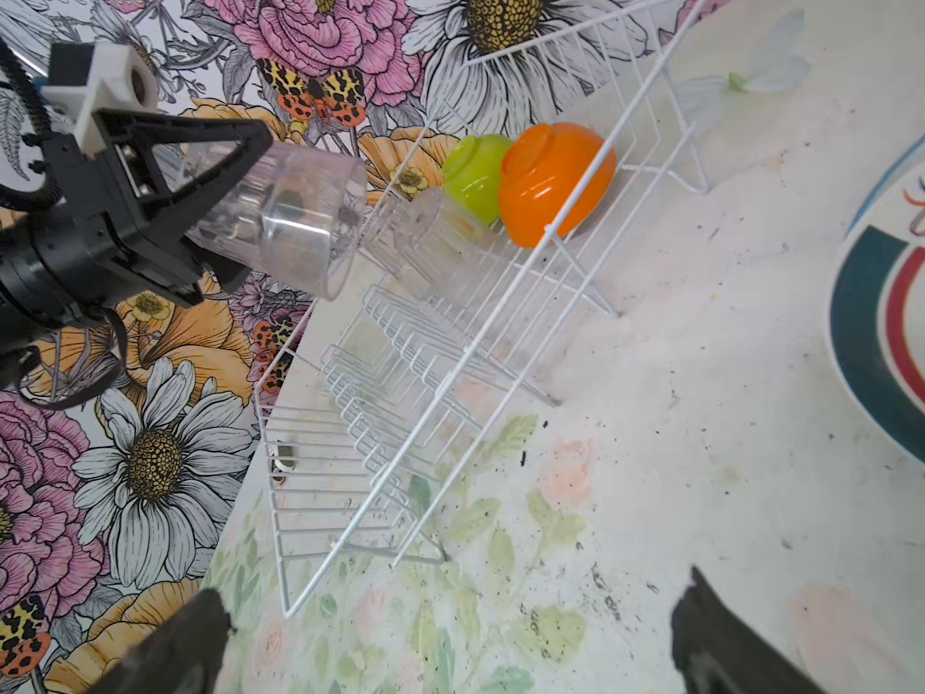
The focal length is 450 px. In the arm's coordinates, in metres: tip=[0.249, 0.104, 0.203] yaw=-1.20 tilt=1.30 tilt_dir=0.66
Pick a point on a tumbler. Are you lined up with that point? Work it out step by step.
Tumbler: pixel (290, 219)
Going straight down, the gripper lands at: (758, 692)
Offset right in the picture ≈ -0.087 m
Offset up in the picture ≈ 0.192 m
Picture right, in the arm's axes = (cos(yaw), sin(yaw)) = (cos(-1.20), sin(-1.20)) = (0.362, -0.932)
Picture up, in the arm's axes = (-sin(yaw), cos(yaw)) = (0.932, 0.362)
Move = offset right × picture right + offset up × picture up = -0.087 × (0.362, -0.932) + 0.192 × (0.932, 0.362) = (0.147, 0.151) m
Target = tip + move = (0.249, 0.104) + (0.147, 0.151) = (0.396, 0.255) m
Distance to move = √(0.147² + 0.151²) = 0.211 m
Lined up (within 0.02 m)? 0.211 ≥ 0.02, so no
